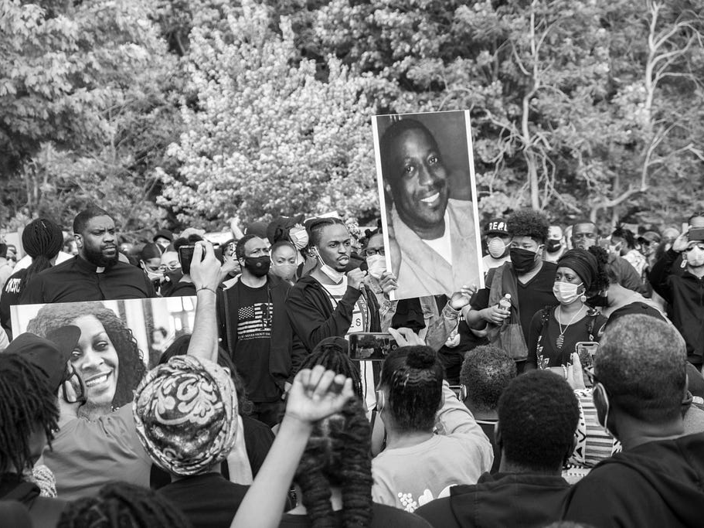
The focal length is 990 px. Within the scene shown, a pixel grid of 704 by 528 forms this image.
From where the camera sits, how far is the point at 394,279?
6.98m

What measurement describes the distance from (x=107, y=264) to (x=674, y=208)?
2644 cm

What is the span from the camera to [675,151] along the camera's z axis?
2936 cm

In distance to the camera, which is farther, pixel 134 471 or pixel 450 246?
pixel 450 246

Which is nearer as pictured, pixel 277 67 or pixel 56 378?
pixel 56 378

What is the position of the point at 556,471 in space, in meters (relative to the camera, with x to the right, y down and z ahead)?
(0.69, 0.70, 3.35)

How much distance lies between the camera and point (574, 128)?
91.3 ft

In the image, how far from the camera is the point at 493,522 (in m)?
3.27

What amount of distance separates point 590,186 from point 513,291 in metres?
22.4

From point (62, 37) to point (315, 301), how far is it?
37.9ft

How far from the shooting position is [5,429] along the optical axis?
9.03ft

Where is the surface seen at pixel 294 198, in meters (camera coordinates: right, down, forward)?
(-1.51, -1.73, 26.10)

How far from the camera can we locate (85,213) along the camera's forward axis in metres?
7.08

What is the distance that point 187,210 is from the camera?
94.5ft

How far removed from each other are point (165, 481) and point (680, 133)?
1157 inches

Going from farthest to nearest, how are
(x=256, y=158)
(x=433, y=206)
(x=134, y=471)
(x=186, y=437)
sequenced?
(x=256, y=158) → (x=433, y=206) → (x=134, y=471) → (x=186, y=437)

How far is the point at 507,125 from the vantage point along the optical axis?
2823cm

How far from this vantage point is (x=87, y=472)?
3.57 meters

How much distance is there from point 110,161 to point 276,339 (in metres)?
24.2

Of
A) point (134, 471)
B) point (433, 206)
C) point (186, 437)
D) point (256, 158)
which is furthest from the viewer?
point (256, 158)

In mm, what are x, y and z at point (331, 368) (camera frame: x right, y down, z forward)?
(-90, 468, 4437)

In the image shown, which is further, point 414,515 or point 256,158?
point 256,158

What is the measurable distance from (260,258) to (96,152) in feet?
70.0
